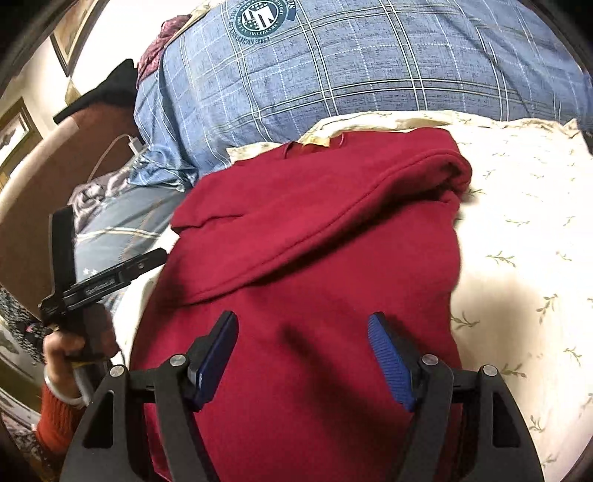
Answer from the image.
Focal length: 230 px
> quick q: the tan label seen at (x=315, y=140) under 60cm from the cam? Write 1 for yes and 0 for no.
1
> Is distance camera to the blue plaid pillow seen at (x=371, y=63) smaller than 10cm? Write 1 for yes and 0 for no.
0
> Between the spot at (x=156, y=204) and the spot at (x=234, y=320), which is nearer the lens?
spot at (x=234, y=320)
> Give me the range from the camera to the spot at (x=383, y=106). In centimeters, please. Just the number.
29.6
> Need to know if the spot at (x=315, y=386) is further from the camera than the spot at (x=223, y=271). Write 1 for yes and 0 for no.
0
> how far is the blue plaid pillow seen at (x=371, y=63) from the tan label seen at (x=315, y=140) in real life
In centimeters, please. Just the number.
16.9
